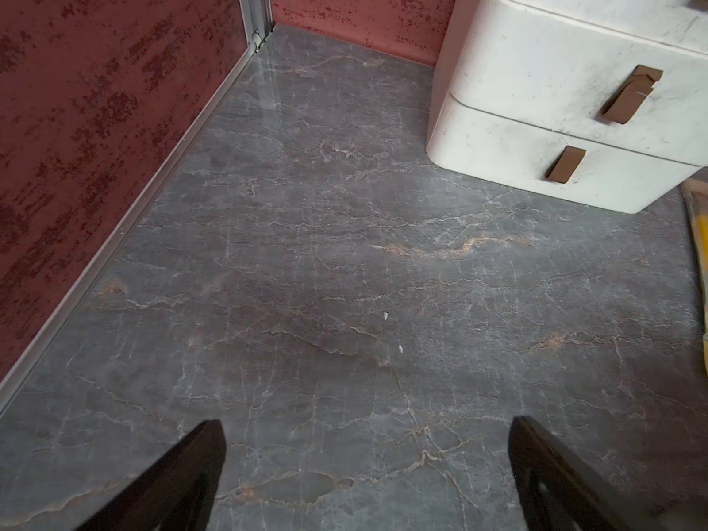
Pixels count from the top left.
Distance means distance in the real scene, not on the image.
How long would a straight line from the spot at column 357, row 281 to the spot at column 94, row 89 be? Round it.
0.27 m
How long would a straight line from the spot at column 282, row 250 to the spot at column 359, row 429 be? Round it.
0.16 m
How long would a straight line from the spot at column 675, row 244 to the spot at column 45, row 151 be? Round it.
0.62 m
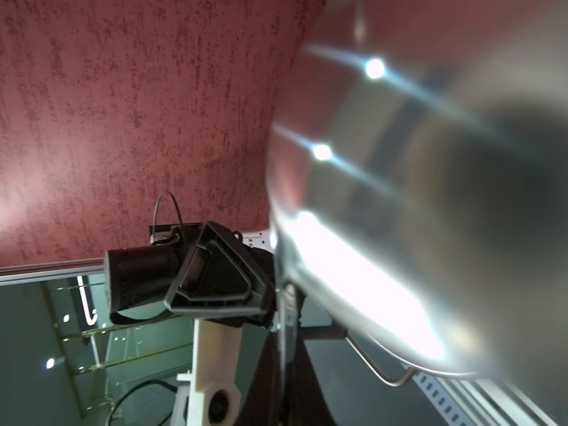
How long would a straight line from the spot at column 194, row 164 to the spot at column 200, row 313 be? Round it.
0.62 m
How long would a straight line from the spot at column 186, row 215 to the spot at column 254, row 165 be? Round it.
0.26 m
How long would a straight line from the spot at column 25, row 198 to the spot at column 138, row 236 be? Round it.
0.26 m
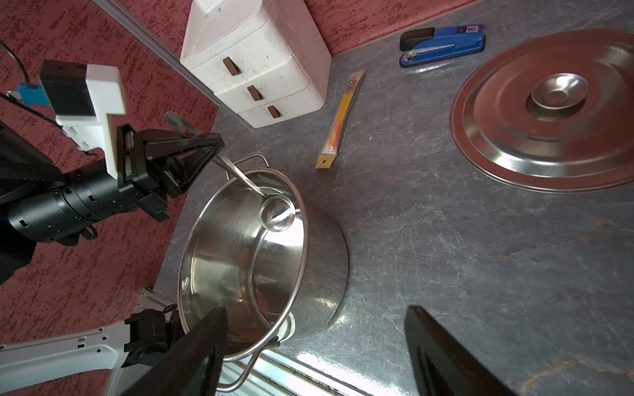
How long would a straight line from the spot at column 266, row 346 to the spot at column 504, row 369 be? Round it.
0.29 m
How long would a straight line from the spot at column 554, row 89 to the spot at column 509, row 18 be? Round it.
0.20 m
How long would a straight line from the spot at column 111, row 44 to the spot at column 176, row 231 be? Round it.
0.56 m
